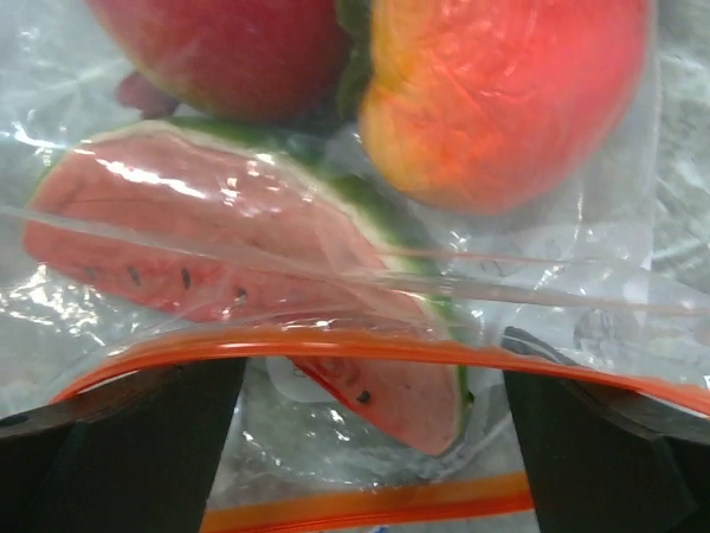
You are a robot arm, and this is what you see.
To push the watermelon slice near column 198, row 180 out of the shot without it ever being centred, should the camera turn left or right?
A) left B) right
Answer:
B) right
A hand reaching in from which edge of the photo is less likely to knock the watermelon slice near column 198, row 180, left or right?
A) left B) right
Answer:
B) right
